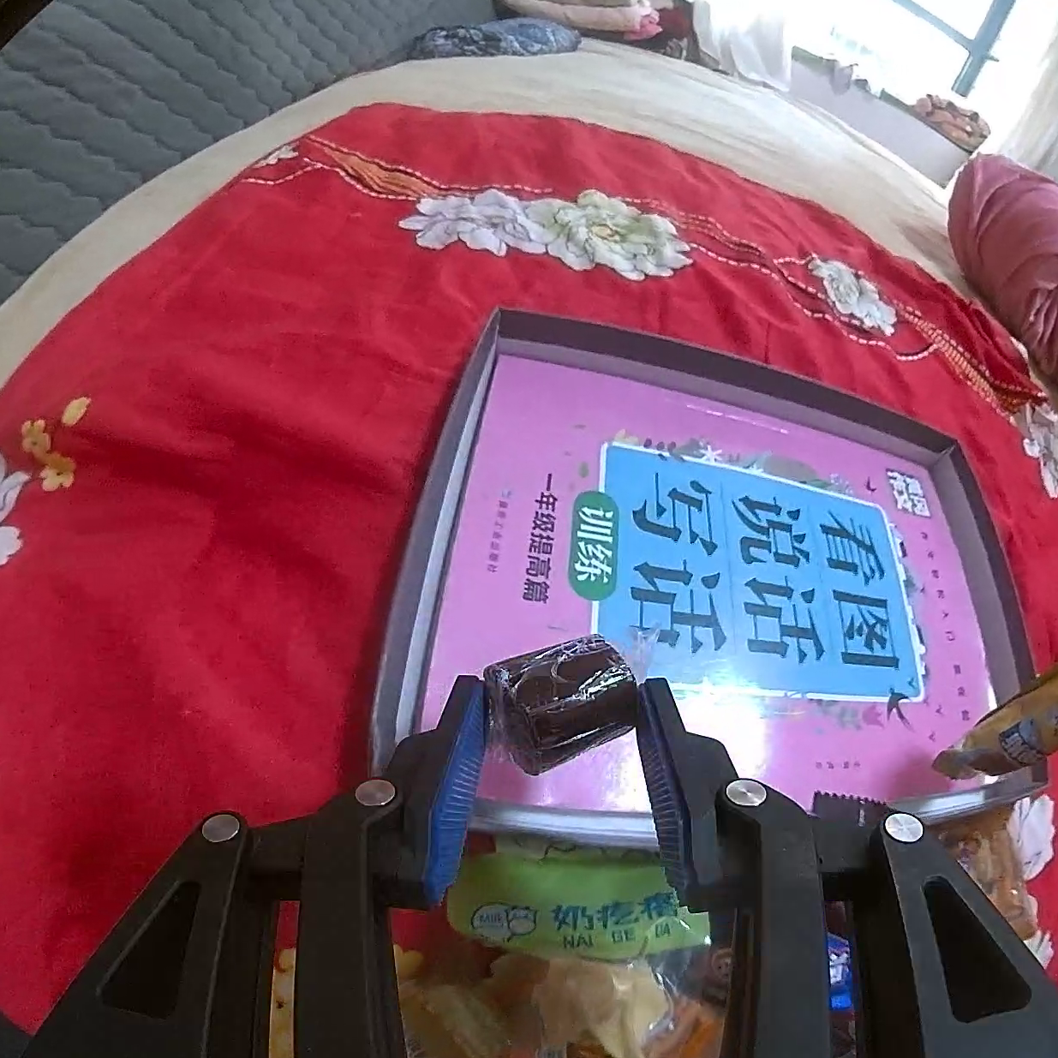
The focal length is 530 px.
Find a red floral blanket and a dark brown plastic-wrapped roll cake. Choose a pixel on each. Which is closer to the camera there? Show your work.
Red floral blanket: pixel (218, 415), depth ≈ 18.8 cm
Dark brown plastic-wrapped roll cake: pixel (563, 711), depth ≈ 10.9 cm
Depths: 10.9 < 18.8
Answer: dark brown plastic-wrapped roll cake
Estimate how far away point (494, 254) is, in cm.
29.9
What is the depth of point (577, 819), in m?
0.152
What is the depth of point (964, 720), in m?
0.202
